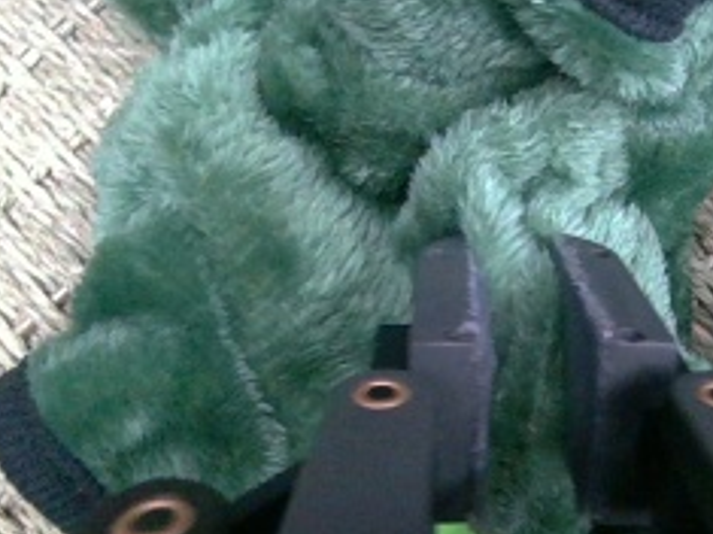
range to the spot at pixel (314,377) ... 110 millimeters
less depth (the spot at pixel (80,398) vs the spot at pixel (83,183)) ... The spot at pixel (80,398)
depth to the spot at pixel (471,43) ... 101 millimeters
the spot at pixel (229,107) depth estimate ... 105 millimeters
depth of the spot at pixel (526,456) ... 89 millimeters
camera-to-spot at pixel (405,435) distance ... 66 millimeters
